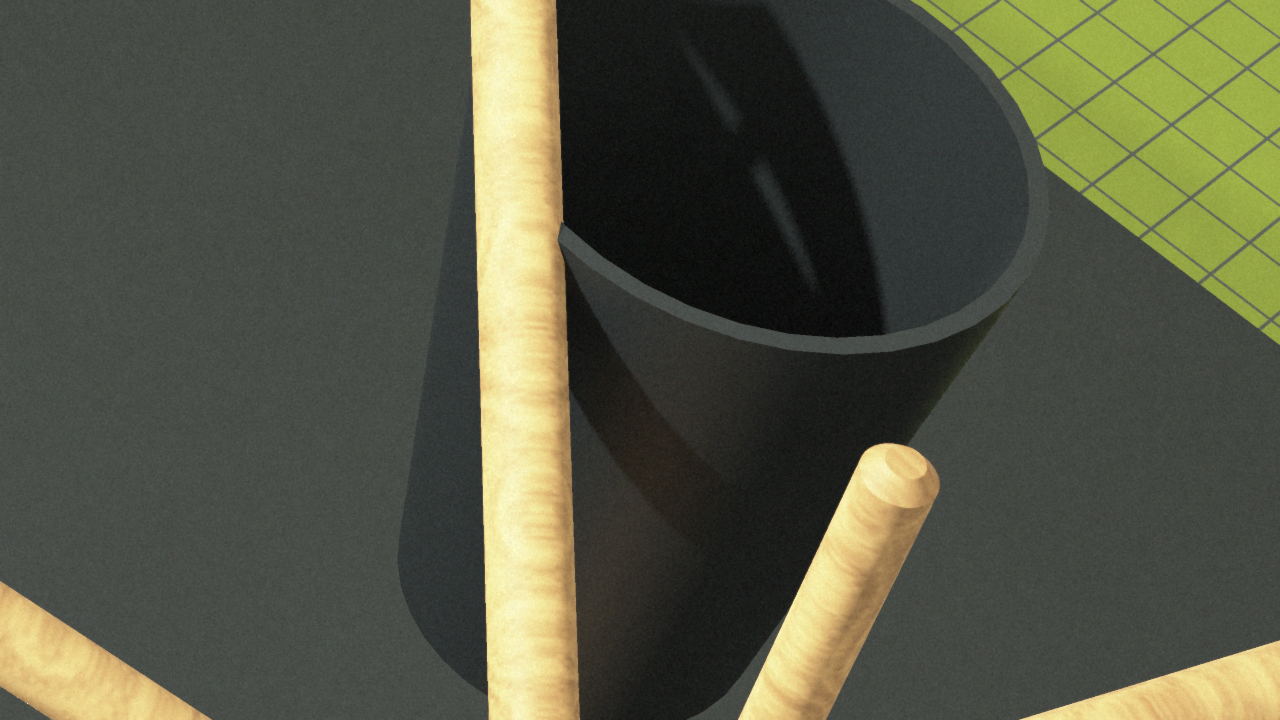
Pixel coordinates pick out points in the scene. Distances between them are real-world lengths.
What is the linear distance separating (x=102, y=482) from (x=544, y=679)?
1.242 ft

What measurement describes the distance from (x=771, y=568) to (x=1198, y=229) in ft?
5.80

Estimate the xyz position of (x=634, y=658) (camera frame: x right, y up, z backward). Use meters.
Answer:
(-0.001, -0.045, -0.566)

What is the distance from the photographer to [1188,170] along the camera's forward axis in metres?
2.33

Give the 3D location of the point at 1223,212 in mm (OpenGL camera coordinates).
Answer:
(356, 90, -2308)

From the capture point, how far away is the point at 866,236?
57.7 cm

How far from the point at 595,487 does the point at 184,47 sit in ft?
1.45

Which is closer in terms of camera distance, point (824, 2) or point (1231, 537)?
point (824, 2)

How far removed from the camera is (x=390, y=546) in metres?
0.86

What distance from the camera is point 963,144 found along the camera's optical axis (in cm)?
55.8

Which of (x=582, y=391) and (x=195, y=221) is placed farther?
(x=195, y=221)

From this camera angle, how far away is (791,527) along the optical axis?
54.4 centimetres

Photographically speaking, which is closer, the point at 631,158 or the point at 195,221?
the point at 631,158

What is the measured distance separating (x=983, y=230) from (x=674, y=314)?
0.07 m

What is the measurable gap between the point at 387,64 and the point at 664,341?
1.547ft

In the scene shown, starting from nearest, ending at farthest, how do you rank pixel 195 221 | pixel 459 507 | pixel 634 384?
1. pixel 634 384
2. pixel 459 507
3. pixel 195 221

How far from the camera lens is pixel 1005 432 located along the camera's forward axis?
0.94 meters

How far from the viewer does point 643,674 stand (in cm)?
57.1

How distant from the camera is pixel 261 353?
2.912 feet

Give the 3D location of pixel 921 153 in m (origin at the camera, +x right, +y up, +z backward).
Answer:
(0.042, 0.031, -0.565)

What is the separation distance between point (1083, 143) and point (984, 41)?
9.7cm

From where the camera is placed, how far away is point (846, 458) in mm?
532

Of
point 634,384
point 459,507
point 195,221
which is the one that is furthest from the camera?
point 195,221
